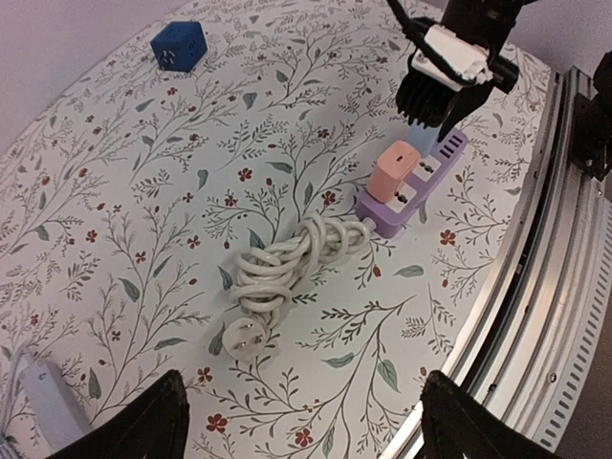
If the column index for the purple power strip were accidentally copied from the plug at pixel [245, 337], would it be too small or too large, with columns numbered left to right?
too small

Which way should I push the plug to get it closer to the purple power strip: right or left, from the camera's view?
right

